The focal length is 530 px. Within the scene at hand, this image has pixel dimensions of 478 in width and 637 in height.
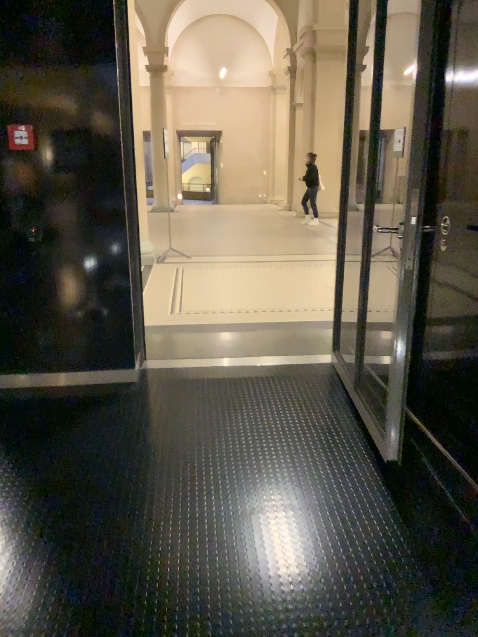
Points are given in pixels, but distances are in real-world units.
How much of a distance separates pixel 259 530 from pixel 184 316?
2786 millimetres

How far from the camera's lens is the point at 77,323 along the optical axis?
10.5ft

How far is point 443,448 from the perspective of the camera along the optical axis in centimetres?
237

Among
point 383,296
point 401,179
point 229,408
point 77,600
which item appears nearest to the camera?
point 77,600

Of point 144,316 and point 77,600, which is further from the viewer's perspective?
point 144,316

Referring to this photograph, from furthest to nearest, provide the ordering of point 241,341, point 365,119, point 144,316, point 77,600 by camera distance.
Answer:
point 144,316 > point 241,341 > point 365,119 > point 77,600

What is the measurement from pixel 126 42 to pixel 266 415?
7.66 ft

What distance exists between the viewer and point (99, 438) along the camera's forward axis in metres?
2.75

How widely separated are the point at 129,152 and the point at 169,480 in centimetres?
200

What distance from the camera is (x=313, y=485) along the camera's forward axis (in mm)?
2371

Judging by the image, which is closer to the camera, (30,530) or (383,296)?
(30,530)

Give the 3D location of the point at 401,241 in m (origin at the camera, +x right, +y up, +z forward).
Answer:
(0.66, 0.28, 2.16)

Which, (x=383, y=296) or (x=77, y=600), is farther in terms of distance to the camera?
(x=383, y=296)

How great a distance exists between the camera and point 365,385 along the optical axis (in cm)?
290

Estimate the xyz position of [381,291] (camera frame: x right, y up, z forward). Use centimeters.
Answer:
(76, 11, 282)

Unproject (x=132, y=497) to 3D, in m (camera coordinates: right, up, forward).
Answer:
(-0.46, -0.80, 2.29)

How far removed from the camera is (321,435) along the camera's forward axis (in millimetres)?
2770

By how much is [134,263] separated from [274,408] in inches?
51.6

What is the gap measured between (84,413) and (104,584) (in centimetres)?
128

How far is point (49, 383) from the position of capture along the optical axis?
3225mm

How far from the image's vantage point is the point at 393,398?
7.54 feet

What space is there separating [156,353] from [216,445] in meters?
1.36

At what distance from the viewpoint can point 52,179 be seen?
9.78ft
